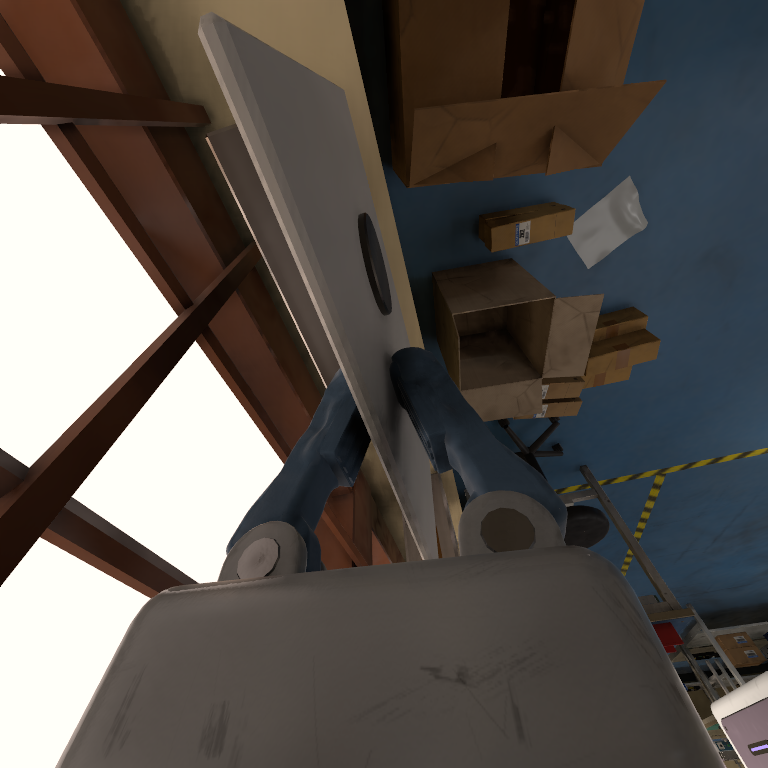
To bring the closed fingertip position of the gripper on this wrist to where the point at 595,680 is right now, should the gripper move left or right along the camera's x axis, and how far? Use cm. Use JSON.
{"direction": "right", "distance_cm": 1.9}

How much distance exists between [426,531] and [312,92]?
0.139 meters

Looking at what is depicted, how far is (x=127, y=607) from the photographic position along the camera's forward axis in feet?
0.465

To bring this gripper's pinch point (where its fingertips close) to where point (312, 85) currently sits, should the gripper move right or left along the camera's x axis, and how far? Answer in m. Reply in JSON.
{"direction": "left", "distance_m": 0.019}

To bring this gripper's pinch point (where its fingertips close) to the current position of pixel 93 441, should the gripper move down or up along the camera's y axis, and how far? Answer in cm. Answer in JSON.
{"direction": "down", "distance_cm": 1.7}

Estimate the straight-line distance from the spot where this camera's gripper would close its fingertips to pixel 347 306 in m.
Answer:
0.052

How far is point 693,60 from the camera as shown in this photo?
0.933 meters

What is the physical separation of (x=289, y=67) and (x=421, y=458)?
137mm

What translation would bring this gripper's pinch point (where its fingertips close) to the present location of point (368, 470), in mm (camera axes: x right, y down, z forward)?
(-20, 102, 260)

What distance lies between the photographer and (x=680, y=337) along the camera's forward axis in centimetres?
149.4

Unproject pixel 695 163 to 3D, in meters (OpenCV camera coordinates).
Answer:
(1.014, -0.717, 1.085)

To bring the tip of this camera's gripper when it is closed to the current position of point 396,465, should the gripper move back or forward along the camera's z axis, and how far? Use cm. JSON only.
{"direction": "back", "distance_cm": 2.8}

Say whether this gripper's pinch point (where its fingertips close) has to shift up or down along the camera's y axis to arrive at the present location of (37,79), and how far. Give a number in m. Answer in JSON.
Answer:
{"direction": "up", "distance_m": 0.084}

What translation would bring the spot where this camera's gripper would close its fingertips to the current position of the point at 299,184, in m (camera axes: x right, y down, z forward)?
(-0.017, -0.032, -0.065)

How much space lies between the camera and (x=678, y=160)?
1078 millimetres

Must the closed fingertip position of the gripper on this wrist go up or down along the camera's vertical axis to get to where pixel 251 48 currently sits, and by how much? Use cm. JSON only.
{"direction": "up", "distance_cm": 4.6}

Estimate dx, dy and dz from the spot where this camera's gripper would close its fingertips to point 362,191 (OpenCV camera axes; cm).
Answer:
(-1.0, -7.3, 0.9)

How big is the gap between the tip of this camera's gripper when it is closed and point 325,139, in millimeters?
73

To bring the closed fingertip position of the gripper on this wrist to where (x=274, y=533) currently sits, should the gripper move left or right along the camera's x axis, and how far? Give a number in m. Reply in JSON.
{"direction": "left", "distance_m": 0.026}

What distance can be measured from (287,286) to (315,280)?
0.407 feet
